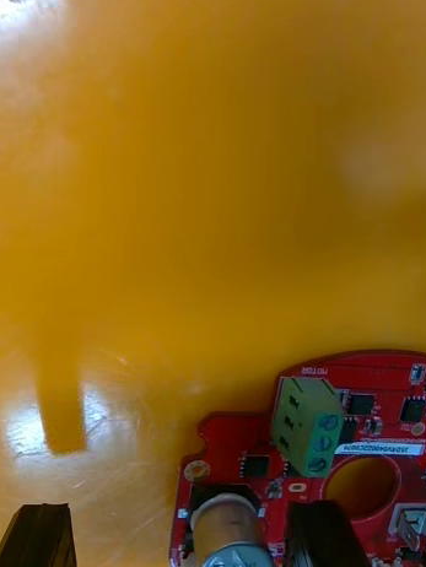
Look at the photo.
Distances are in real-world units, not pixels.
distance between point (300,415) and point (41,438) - 5.9 cm
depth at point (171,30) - 7.6 cm
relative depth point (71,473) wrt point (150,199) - 2.6 cm
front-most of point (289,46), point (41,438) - Point (289,46)
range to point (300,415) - 10.2 cm
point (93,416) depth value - 10.7 cm
